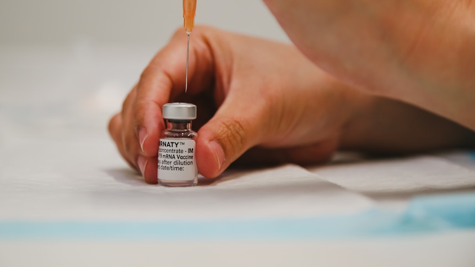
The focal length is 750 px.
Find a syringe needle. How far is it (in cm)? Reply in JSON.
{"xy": [187, 61], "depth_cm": 34.4}
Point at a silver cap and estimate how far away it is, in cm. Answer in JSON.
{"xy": [179, 111], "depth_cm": 31.4}
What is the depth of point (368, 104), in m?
0.423
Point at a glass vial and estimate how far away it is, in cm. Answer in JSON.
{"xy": [178, 147], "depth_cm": 31.1}
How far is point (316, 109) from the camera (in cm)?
38.4
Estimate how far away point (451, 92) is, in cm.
32.1
